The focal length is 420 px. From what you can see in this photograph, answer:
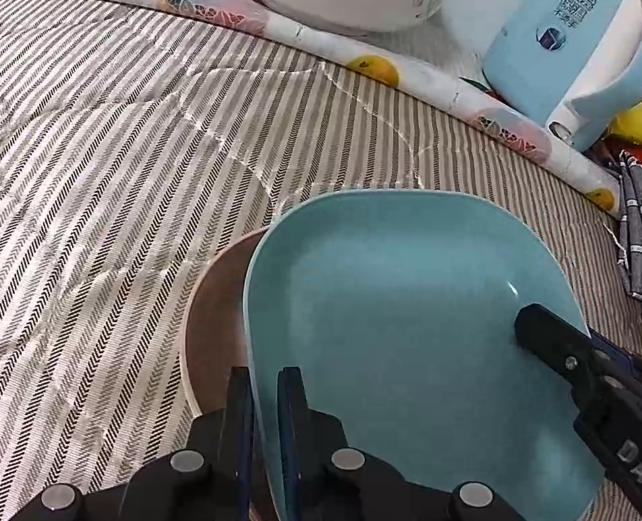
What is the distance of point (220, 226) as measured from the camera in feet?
0.60

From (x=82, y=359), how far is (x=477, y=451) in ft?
0.53

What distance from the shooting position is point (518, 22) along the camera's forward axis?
31.5 centimetres

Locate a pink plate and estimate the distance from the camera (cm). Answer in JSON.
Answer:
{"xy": [213, 339], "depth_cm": 11.7}

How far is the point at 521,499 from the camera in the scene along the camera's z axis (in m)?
0.14

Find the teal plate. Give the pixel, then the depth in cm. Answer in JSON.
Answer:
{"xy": [405, 332], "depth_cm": 16.6}

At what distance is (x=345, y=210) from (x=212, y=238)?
0.06 m

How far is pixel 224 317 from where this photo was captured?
4.86 inches

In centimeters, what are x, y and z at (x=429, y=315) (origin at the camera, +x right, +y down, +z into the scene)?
(4.7, 2.3, 17.2)

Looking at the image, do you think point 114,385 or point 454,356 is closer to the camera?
point 114,385

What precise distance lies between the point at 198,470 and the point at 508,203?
274 mm

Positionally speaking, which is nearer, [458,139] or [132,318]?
[132,318]

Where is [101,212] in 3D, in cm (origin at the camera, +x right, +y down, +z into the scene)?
(-9.7, -2.2, 16.6)

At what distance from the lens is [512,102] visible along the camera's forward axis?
34.2cm

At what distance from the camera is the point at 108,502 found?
0.204 feet

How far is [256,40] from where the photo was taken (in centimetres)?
26.7

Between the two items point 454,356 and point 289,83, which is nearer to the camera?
point 454,356

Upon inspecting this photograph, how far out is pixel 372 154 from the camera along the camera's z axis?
24.5 centimetres

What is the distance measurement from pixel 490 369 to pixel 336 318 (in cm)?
7.5
